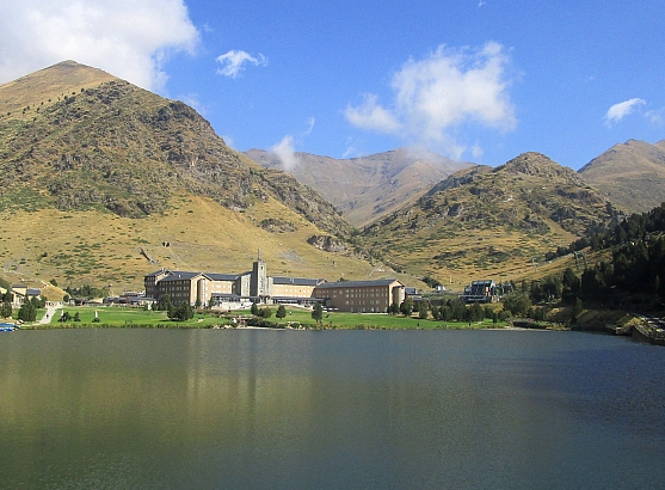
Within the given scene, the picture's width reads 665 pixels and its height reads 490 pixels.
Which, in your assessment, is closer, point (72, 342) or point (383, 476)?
point (383, 476)

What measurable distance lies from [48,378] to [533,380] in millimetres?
31039

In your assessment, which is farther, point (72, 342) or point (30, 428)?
point (72, 342)

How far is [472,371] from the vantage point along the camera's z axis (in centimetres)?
5249

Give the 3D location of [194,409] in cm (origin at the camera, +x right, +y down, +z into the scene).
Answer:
(-660, 780, 3301)

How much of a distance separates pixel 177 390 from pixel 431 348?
40692mm

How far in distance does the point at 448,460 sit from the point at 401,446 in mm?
2295

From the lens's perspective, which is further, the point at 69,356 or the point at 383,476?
the point at 69,356

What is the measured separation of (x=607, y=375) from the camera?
50267mm

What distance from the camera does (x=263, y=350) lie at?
66569mm

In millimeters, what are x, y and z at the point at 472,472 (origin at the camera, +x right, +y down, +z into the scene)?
(4622, 7565, 23749)

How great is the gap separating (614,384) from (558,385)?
383 centimetres

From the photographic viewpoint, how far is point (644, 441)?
1146 inches

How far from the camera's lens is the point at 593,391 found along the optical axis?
140 feet

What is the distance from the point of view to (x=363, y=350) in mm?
70239

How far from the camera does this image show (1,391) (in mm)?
35884

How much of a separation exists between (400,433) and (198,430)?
8.26 meters

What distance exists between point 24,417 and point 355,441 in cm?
1414

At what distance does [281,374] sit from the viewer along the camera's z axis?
156 ft

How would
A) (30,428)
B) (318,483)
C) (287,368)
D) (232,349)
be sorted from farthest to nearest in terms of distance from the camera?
(232,349) > (287,368) > (30,428) > (318,483)

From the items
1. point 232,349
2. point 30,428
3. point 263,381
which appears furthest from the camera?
point 232,349

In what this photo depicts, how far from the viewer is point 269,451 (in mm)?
25364

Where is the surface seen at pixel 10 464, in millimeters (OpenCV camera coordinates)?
(-10465, 7112, 22316)
